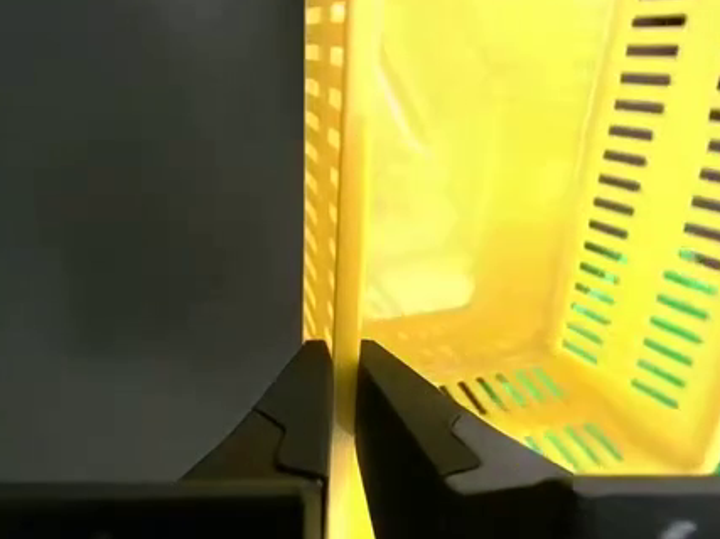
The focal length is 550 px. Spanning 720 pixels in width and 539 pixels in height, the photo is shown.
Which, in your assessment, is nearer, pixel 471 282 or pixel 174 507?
pixel 174 507

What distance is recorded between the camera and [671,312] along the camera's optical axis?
0.624ft

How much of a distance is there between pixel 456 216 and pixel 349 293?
11.7 cm

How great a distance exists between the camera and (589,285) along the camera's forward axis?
216mm

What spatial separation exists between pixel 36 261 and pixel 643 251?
235 millimetres

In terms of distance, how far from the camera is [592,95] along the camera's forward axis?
207mm

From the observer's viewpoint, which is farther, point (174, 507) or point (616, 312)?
point (616, 312)

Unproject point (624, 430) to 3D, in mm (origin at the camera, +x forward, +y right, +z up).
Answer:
(198, 91, -56)

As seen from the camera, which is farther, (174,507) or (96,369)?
(96,369)

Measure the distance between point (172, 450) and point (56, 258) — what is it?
0.100 metres

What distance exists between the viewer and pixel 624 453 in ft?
0.622

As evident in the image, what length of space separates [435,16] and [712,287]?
12.0 centimetres

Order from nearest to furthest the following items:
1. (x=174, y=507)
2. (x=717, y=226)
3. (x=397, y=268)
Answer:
(x=174, y=507) < (x=717, y=226) < (x=397, y=268)

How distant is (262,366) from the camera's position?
0.254 metres

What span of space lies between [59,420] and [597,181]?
23.8cm

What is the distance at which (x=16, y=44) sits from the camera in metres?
0.210

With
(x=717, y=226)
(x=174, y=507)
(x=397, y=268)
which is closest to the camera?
(x=174, y=507)

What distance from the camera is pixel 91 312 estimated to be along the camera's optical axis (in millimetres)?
229

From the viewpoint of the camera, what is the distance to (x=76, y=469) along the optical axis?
0.228m

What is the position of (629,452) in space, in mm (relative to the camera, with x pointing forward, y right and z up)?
(191, 89, -61)

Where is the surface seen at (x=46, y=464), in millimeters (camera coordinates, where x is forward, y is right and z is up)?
(225, -137, -85)

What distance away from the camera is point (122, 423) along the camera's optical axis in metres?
0.233
